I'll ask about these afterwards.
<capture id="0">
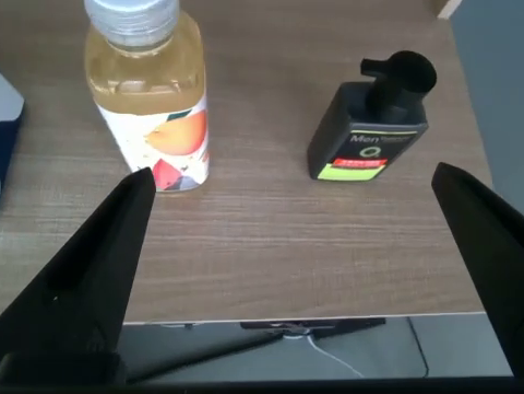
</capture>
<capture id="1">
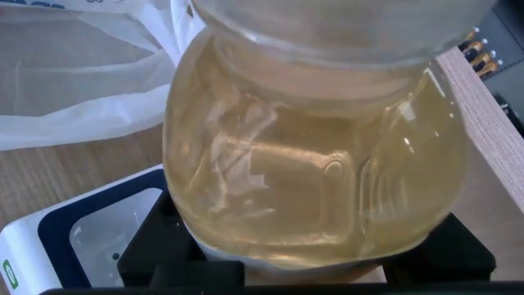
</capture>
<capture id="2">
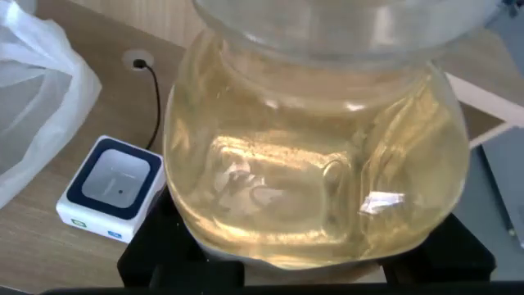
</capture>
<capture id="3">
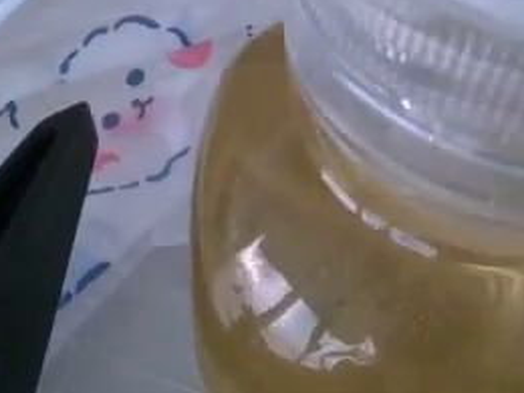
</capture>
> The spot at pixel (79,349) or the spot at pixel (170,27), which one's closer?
the spot at pixel (170,27)
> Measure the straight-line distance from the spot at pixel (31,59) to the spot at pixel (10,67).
approx. 0.2 inches
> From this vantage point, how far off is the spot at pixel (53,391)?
approx. 7.2 inches
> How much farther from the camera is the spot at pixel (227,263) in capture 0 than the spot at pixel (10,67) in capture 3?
5.4 inches
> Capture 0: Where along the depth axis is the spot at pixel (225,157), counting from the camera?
approx. 12.2 inches
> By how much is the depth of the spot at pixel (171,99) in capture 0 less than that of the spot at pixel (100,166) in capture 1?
2.0 inches
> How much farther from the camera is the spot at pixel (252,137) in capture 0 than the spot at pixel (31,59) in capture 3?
6.9 inches
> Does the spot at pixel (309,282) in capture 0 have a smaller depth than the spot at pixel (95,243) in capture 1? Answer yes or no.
no
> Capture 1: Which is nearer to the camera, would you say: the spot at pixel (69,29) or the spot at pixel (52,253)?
the spot at pixel (52,253)
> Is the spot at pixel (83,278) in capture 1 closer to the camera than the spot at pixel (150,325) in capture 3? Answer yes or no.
yes
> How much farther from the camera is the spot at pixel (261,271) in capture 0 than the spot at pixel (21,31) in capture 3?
5.5 inches
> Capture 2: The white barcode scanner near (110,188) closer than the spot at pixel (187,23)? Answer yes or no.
yes
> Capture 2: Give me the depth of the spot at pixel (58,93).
approx. 15.7 inches
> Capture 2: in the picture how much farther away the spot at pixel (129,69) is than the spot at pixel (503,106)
approx. 5.7 inches
